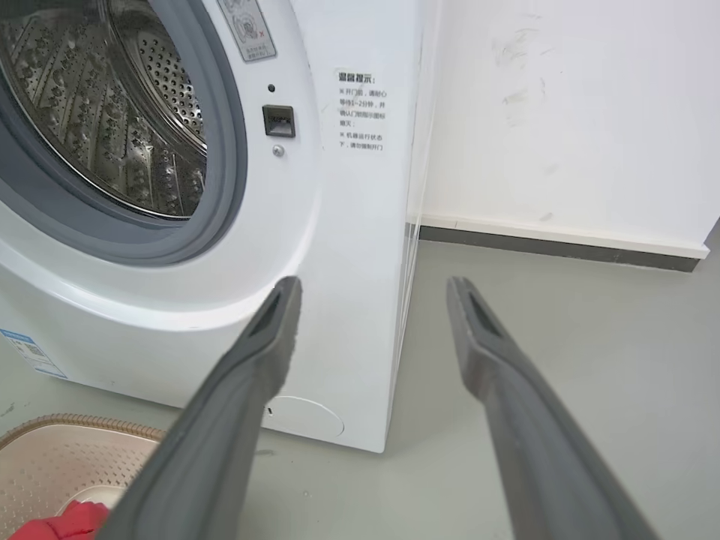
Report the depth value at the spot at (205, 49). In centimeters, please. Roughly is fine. 25 centimeters
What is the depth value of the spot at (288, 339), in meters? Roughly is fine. 0.09 meters
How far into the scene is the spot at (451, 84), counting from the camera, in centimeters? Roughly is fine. 74 centimeters
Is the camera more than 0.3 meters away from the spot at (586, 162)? yes
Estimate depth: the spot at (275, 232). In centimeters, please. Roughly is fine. 33 centimeters
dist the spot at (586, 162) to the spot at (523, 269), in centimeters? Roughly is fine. 27 centimeters
